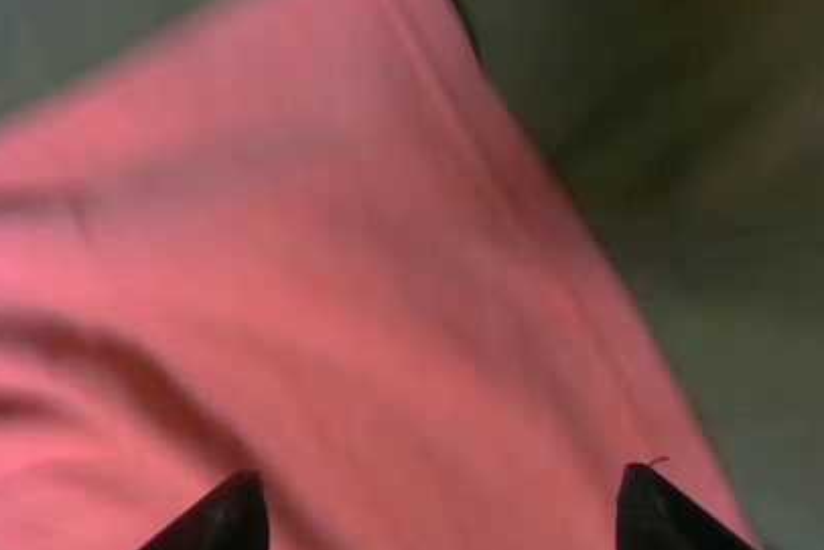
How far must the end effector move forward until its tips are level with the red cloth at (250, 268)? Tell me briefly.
4.8in in the pointing direction.
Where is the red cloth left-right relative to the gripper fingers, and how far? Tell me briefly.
2.4in left.
